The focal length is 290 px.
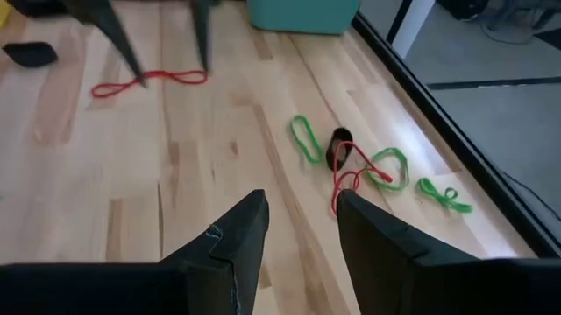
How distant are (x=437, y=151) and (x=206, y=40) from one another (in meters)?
0.309

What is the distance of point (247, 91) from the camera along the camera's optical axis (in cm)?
39.1

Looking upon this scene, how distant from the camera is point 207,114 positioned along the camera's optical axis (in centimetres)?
35.5

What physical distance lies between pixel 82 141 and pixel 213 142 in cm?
13.9

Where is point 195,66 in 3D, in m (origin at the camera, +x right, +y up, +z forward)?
(-0.121, 0.129, 0.412)

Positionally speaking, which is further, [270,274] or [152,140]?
[152,140]

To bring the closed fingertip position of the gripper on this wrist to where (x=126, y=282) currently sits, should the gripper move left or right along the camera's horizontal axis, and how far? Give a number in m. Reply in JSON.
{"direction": "left", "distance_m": 0.029}

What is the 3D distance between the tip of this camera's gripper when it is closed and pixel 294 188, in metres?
0.195

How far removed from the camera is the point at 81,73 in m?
0.372

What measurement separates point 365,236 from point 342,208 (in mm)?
18

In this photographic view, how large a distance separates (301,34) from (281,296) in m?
0.428

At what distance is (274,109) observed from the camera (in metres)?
0.375

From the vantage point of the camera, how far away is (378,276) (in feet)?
0.239

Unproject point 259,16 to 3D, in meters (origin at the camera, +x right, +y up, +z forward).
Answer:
(-0.032, 0.231, 0.471)

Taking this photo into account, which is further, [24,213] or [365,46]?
[365,46]

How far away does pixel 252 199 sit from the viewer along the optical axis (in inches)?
3.72

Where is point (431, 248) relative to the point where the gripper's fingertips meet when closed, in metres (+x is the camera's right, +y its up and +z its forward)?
(0.024, -0.003, -0.046)

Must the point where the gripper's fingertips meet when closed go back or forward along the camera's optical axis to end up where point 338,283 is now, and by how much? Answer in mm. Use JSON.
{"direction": "forward", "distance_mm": 139}

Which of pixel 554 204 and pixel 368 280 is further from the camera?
pixel 554 204

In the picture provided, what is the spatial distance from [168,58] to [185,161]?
7.63 inches

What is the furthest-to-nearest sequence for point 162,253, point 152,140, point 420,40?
1. point 420,40
2. point 152,140
3. point 162,253

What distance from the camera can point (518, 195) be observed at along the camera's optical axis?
31.1 cm

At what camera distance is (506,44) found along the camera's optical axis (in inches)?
96.66

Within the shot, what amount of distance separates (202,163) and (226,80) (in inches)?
5.72

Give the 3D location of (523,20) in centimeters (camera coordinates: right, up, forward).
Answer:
(240.0, 132.2, 276.7)

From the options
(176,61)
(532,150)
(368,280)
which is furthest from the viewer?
(532,150)

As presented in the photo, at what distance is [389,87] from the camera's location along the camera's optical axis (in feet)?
1.440
